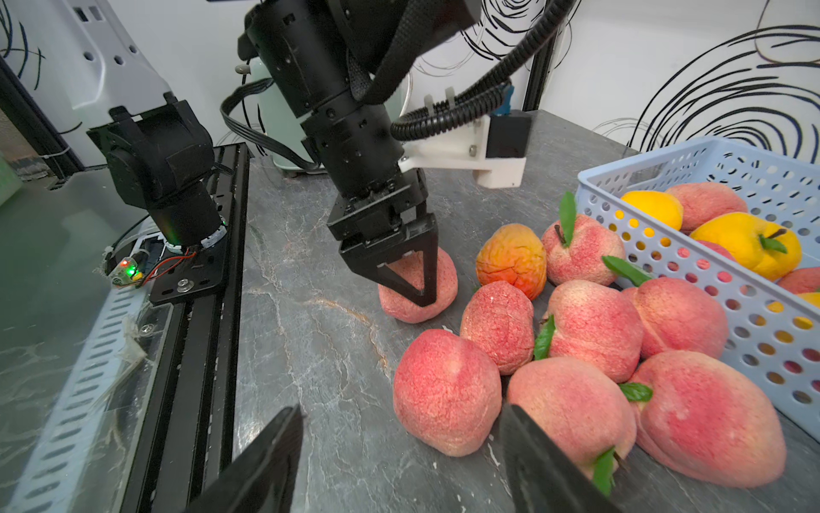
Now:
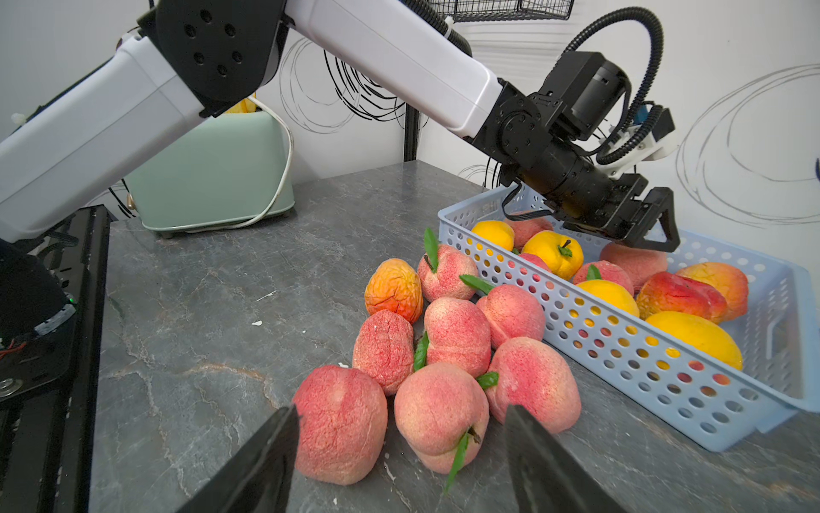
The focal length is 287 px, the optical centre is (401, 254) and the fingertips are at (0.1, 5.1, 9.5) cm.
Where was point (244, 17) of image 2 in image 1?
out of view
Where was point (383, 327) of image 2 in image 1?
[501, 300]
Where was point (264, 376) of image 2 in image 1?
[370, 321]
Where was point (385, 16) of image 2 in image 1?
out of view
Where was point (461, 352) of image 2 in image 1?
[601, 351]
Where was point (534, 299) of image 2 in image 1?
[717, 305]
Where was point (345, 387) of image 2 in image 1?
[462, 360]
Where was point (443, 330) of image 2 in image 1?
[581, 320]
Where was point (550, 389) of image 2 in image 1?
[745, 436]
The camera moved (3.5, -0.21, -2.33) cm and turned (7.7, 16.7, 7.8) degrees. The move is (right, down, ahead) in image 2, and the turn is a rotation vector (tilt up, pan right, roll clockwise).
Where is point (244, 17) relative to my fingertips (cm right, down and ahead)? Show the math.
Match in image 1: out of view, so can't triangulate
Estimated depth ≈ 18.1 cm
Right of the camera ≈ -9.9 cm
Down from the camera ≈ -14.0 cm
Offset = (right, down, depth) - fingertips = (-9.9, -14.0, 18.1) - (0.1, 5.1, 9.5) = (-10.0, -19.1, 8.6) cm
Would the fingertips close on that exact spot? no
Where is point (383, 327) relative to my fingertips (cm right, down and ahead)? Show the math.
Match in image 1: (501, 300)
Lens distortion: small
Corrected for the turn = (501, 300) rotated by (-7.7, -16.7, -7.8) degrees = (423, 329)
Shift in x = 423 - 383 = 40 px
Pixels from centre = 423 - 401 = 22 px
Depth = (focal length × move right - pixels from centre × move ahead) / shift = (287 × 3.5 - 22 × (-2.33)) / 40 = (1004.5 - (-51.26)) / 40 = 1055.76 / 40 = 26.4 cm
Right of the camera ≈ -1.6 cm
Down from the camera ≈ 6.1 cm
Offset = (right, down, depth) - fingertips = (-1.6, 6.1, 26.4) - (0.1, 5.1, 9.5) = (-1.7, 1.0, 16.9) cm
Would the fingertips close on that exact spot? no
